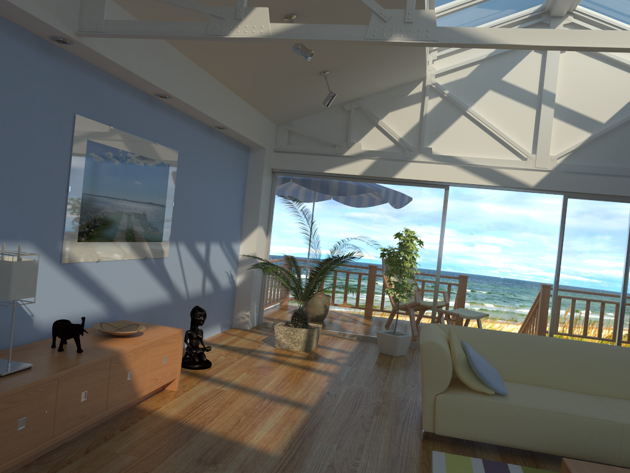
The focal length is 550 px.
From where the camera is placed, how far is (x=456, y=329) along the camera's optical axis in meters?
4.19

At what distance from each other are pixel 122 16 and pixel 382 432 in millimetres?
3159

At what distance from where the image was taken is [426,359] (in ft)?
11.5

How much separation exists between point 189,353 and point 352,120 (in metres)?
3.51

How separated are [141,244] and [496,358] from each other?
285 centimetres

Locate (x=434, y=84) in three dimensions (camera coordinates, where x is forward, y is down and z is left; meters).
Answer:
(6.51, -1.82, -1.43)

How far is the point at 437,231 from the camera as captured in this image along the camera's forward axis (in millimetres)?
6570

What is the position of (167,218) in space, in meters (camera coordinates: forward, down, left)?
(4.71, -0.15, 1.28)

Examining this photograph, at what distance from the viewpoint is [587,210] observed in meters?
6.18

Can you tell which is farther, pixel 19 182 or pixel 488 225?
pixel 488 225

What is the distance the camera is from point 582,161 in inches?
245

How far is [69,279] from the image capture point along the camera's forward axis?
3523 mm

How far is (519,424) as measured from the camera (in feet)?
10.9

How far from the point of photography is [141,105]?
13.6ft

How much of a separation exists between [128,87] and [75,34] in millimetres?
915

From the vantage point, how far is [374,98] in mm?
6720

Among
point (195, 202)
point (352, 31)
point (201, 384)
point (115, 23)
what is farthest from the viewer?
point (195, 202)

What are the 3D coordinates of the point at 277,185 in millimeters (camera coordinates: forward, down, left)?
(6988, -650, 485)

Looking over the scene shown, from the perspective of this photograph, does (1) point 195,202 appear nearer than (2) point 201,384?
No

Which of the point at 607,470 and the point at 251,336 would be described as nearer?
the point at 607,470

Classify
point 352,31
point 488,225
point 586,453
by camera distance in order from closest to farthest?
1. point 352,31
2. point 586,453
3. point 488,225

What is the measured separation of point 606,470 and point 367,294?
4.08 metres

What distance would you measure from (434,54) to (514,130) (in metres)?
1.31
